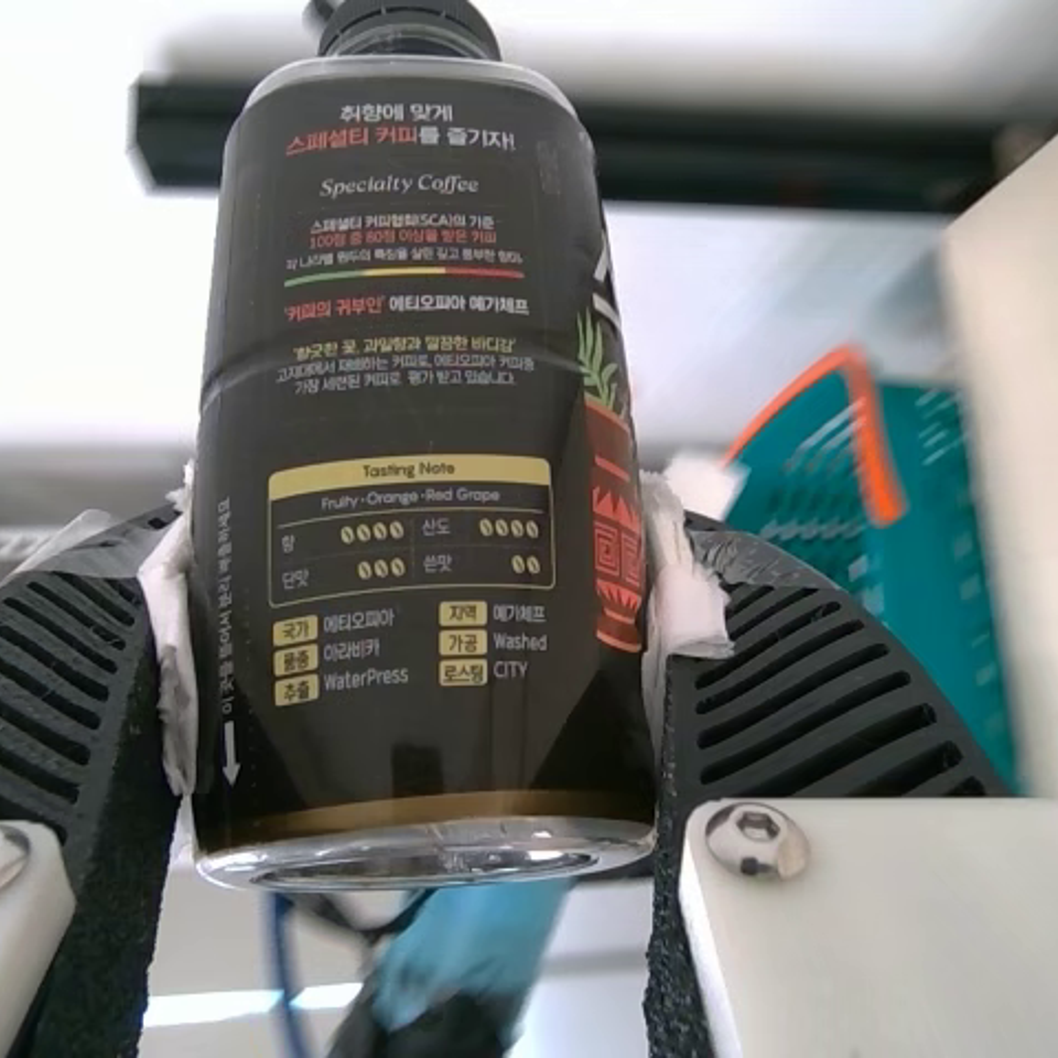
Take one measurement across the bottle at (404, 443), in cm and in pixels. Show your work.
Real size ≈ 5.2 cm
Opposite edges: (199, 445), (634, 441)
Size in the image = √((634 − 199)² + (445 − 441)²) = 435 px
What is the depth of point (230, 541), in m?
0.10
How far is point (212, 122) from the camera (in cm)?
42.1
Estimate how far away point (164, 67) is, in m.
0.43
